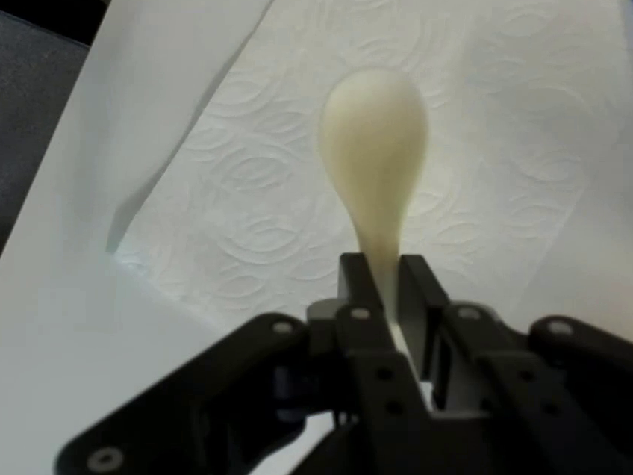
1. Find the depth of point 135,216. Answer in a sentence.
It's roughly 257 mm from the lens.
2. Which one is more distant from the lens: point 603,89 or point 54,113? Tell me briefly.
Looks like point 54,113.
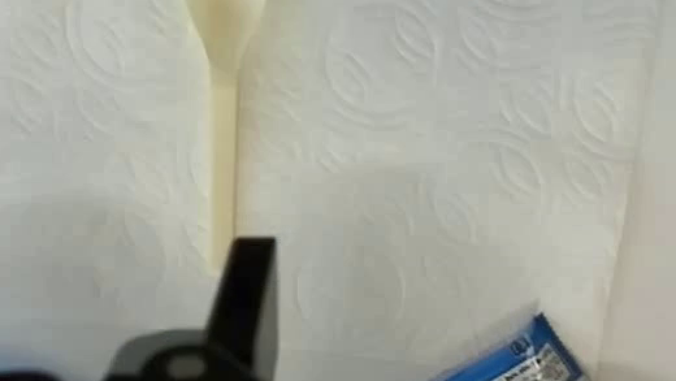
3. Find the depth of point 472,159. Answer in a sentence.
It's roughly 405 mm from the lens.
